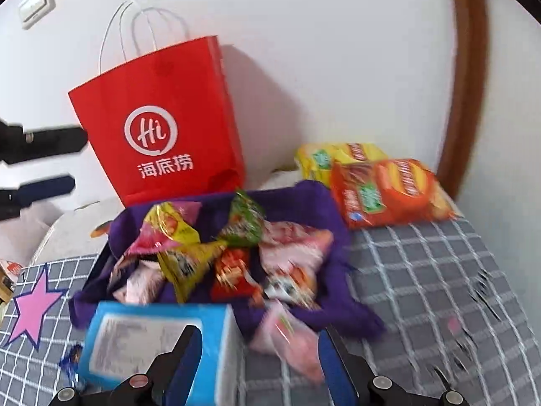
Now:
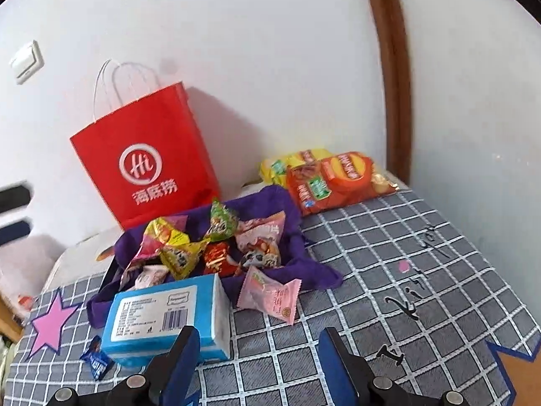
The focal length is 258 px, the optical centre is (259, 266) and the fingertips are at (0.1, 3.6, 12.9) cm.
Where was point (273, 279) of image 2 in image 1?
[303, 324]
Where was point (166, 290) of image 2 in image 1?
[161, 317]
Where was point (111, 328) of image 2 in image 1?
[90, 351]
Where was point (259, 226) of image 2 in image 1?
[293, 244]
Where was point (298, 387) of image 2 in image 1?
out of view
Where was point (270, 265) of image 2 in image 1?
[303, 304]
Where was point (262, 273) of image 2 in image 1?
[290, 314]
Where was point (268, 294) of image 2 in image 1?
[293, 342]
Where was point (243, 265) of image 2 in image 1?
[266, 292]
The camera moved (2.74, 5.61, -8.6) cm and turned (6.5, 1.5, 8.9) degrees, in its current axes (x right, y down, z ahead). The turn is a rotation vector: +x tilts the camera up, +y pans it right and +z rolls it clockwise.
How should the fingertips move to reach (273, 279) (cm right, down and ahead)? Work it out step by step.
Match in image 1: (303, 324)
Lens distortion: small
Without the rotation = (303, 324) rotated by (-6.5, -1.5, -8.9) degrees = (308, 348)
Parallax in y = 348 - 279 = 69 px
Pixels from centre = 348 - 266 = 82 px
Depth = (focal length * move down - pixels from centre * move ahead) / parallax = (258 * 5.61 - 82 * (-8.6)) / 69 = (1447.38 - (-705.2)) / 69 = 2152.58 / 69 = 31.2 cm
Right of the camera = (x - centre x) * depth / focal length = (273 - 259) * 31.2 / 258 = 1.7 cm
Down from the camera = (y - centre y) * depth / focal length = (279 - 266) * 31.2 / 258 = 1.6 cm
From the fingertips = (right, down, depth) - fingertips = (1.7, 1.6, 31.2) - (0.1, 3.6, 12.9) = (1.6, -2.0, 18.3) cm
Between the fingers? no
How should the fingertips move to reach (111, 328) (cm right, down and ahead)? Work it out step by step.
Match in image 1: (90, 351)
Lens distortion: too large to triangulate
Estimated depth ≈ 27.4 cm
Right of the camera ≈ -18.3 cm
Down from the camera ≈ 7.7 cm
From the fingertips = (right, down, depth) - fingertips = (-18.3, 7.7, 27.4) - (0.1, 3.6, 12.9) = (-18.4, 4.1, 14.5) cm
Between the fingers? no
